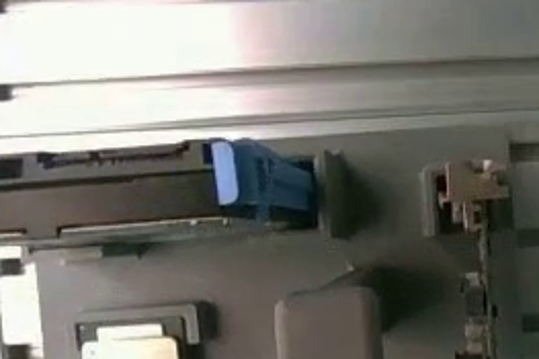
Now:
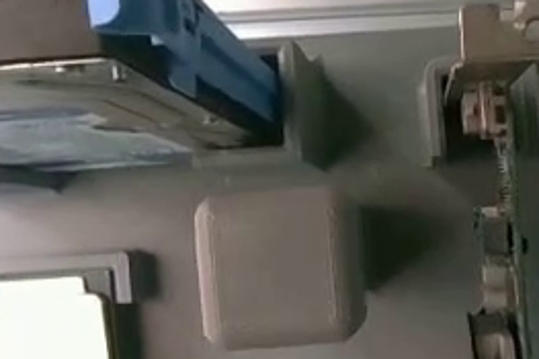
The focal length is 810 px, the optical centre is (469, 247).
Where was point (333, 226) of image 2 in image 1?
[363, 318]
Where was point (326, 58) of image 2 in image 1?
[347, 153]
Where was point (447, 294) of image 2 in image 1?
[441, 335]
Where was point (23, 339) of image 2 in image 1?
out of view
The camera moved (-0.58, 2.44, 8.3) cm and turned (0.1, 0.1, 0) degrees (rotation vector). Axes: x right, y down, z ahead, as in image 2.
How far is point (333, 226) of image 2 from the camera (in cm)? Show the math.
Match in image 1: (363, 318)
Lens distortion: small
With the camera's turn undone = (363, 318) rotated by (-0.1, -0.1, 0) degrees = (362, 319)
Shift in y = 319 - 226 = 93 px
Pixels from centre = 319 - 247 = 72 px
Depth = (focal length · move down - pixels from centre · move ahead) / shift = (810 · 2.44 - 72 · 8.3) / 93 = (1976.4 - 597.6) / 93 = 1378.8 / 93 = 14.8 cm
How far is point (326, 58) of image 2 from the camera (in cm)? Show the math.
Match in image 1: (347, 153)
Lens distortion: small
With the camera's turn undone = (347, 153) rotated by (-0.1, -0.1, 0) degrees = (346, 154)
Shift in y = 154 - 58 = 96 px
Pixels from centre = 154 - 247 = -93 px
Depth = (focal length · move down - pixels from centre · move ahead) / shift = (810 · 2.44 - (-93) · 8.3) / 96 = (1976.4 - (-771.9)) / 96 = 2748.3 / 96 = 28.6 cm
